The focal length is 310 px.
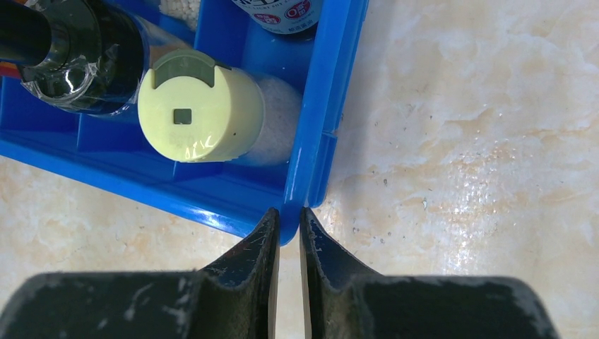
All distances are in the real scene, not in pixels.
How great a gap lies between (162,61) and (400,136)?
0.15 metres

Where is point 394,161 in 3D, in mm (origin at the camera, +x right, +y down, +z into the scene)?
(66, -7, 213)

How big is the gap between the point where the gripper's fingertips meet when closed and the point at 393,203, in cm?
9.6

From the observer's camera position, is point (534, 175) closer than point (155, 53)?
No

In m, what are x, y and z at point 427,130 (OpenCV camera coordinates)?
(0.086, -0.028, 0.205)

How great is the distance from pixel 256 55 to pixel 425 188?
157 millimetres

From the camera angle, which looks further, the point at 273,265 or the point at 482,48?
the point at 482,48

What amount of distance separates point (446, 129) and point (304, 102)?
11.2cm

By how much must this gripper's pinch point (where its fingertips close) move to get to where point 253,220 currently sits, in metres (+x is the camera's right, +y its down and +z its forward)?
(-0.020, 0.006, 0.014)

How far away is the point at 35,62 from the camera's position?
0.13 metres

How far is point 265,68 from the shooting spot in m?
0.23

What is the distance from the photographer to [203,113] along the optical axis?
126mm

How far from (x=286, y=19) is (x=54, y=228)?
32.1 cm

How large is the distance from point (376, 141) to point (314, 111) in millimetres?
87

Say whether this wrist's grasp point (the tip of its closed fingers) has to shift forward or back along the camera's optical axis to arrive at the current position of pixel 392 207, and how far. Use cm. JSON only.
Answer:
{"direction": "forward", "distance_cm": 6.6}

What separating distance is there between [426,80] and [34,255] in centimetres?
42.2

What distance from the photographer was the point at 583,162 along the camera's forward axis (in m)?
0.18

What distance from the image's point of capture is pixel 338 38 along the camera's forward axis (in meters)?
0.14

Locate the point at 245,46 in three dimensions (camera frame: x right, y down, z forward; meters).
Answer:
(-0.041, -0.095, 0.231)

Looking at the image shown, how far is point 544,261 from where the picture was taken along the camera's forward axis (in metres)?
0.19

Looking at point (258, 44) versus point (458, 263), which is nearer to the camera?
point (458, 263)

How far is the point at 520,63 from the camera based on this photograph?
0.611 feet

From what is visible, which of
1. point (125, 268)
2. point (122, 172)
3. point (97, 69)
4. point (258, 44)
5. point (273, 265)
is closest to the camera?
point (273, 265)

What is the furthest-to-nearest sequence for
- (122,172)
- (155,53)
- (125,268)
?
(125,268) → (122,172) → (155,53)

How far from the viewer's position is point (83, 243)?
1.005ft

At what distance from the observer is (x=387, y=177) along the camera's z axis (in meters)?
0.21

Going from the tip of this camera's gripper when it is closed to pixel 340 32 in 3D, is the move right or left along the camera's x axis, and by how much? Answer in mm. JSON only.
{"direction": "right", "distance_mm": 22}
